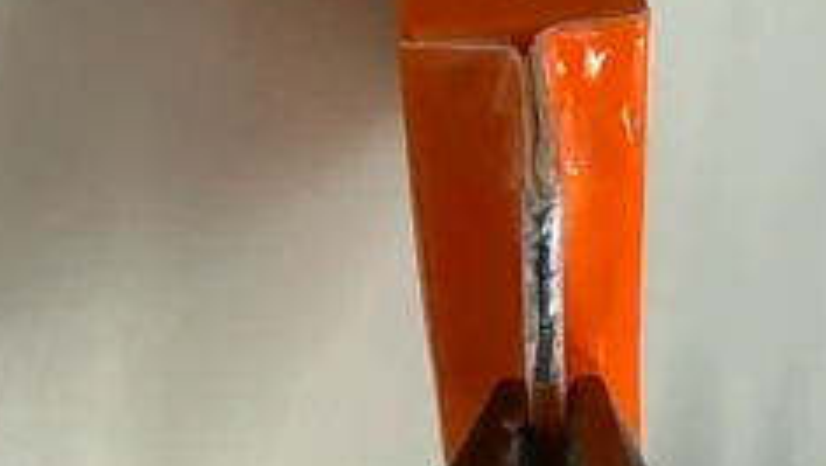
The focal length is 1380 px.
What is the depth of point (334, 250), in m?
0.30
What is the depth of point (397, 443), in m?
0.32
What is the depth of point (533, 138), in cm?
12.9
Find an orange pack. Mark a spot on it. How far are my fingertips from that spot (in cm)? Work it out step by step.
Where the fingertips would meet: at (540, 408), depth ≈ 14.9 cm
Orange pack: at (523, 19), depth ≈ 12.8 cm
Forward = object depth − fingertip depth = 12.8 − 14.9 = -2.1 cm
Right of the fingertips ≈ -0.1 cm
Down from the fingertips ≈ -3.9 cm
Distance = √(forward² + right² + down²) = √((-2.1)² + (-0.1)² + (-3.9)²) = 4.4 cm
